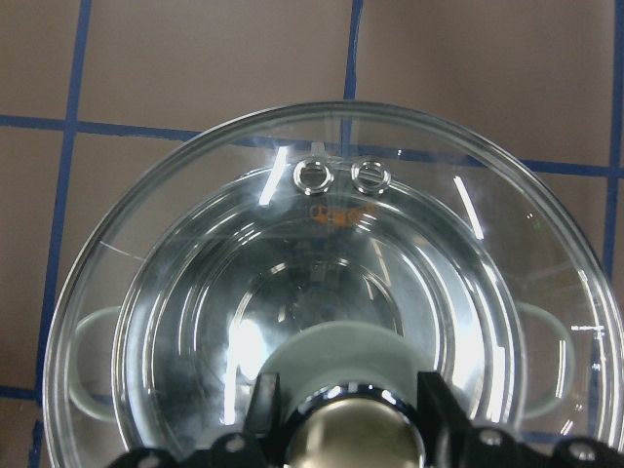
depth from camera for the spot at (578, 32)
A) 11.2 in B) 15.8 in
B
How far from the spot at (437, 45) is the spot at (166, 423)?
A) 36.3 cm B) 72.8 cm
A
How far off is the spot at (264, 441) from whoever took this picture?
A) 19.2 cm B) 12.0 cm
B
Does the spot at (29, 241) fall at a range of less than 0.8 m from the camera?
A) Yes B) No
A
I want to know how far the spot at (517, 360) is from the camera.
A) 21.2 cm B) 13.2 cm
A
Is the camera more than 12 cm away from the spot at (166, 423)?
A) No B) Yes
B
